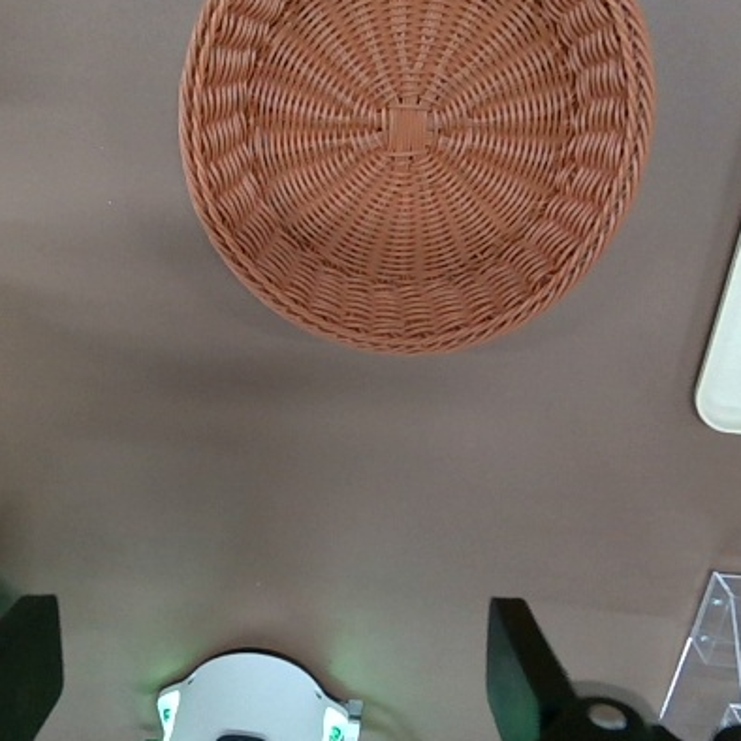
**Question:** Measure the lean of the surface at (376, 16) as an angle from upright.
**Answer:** About 89 degrees.

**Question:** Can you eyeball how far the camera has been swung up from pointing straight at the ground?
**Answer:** About 23 degrees.

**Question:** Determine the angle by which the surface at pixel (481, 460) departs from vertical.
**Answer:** About 90 degrees.

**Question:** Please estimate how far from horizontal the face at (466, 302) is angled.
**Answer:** About 55 degrees.

